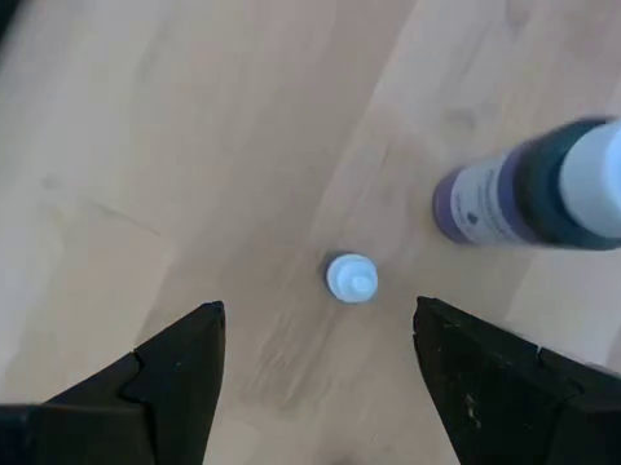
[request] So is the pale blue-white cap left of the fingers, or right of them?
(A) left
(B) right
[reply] B
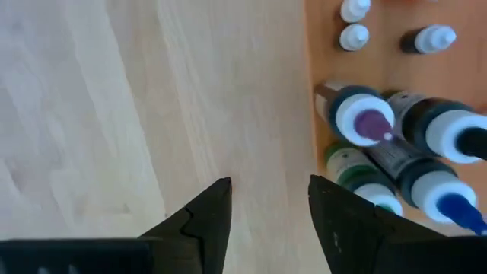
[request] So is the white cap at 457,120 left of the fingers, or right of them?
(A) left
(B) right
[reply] B
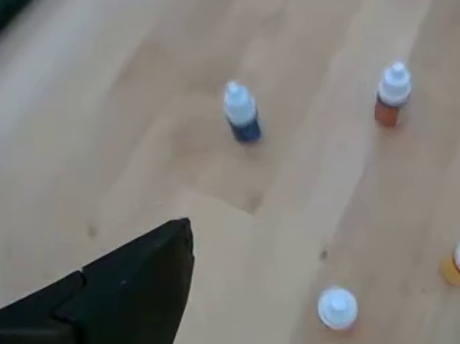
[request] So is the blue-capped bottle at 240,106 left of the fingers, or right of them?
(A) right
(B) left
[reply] B
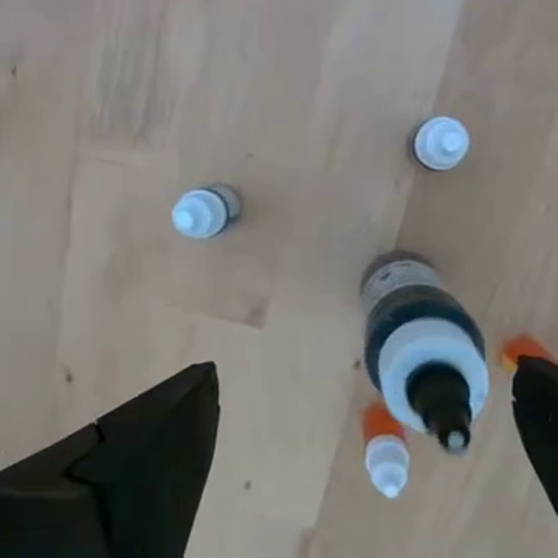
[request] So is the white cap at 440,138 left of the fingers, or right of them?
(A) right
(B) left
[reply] A
